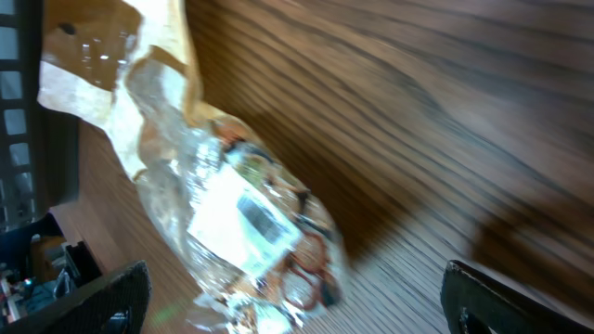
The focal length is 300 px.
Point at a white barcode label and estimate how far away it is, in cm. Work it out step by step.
Position in the image: (239, 226)
Edge pixels: (205, 195), (278, 260)
Size in the image = √((278 - 205)² + (260 - 195)²) = 98 px
True size ≈ 4.3 cm
Depth = focal length × true size / size in the image = 300 × 4.3 / 98 = 13.2 cm
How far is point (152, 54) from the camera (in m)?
0.14
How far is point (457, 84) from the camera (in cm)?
9.6
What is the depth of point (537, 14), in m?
0.08
